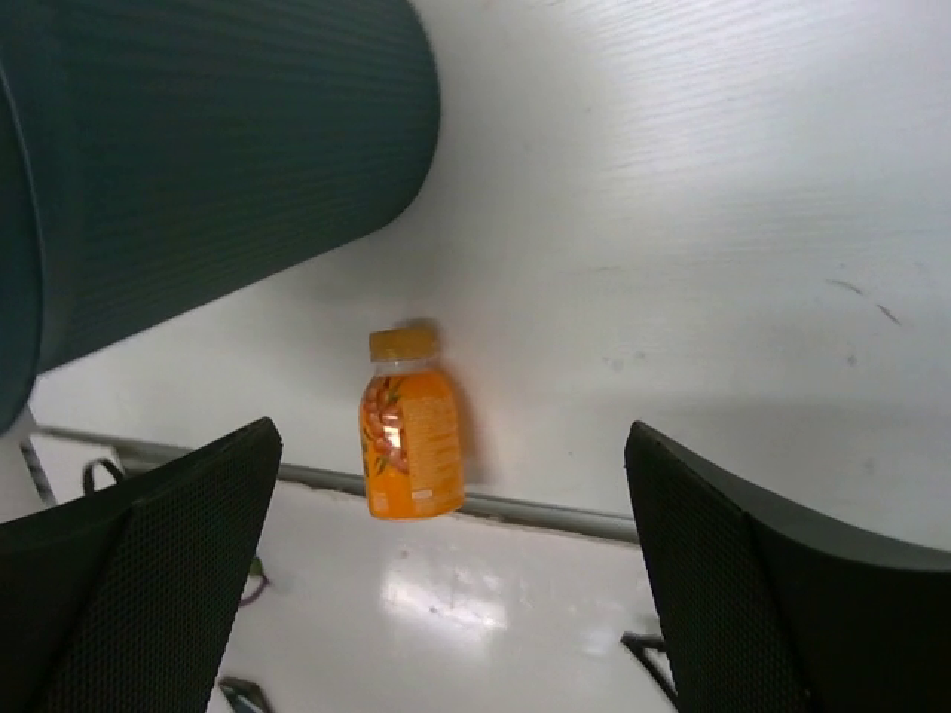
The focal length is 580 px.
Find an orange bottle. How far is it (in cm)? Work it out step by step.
Position in the image: (409, 431)
Edge pixels: (406, 326), (415, 519)
Apparent size = √((415 − 406)² + (519 − 326)²) = 193 px
Actual size ≈ 11.9 cm
Depth = focal length × actual size ÷ apparent size = 580 × 11.9 ÷ 193 = 35.8 cm
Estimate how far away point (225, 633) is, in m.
0.120
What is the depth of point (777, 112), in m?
0.254
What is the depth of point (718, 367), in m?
0.305
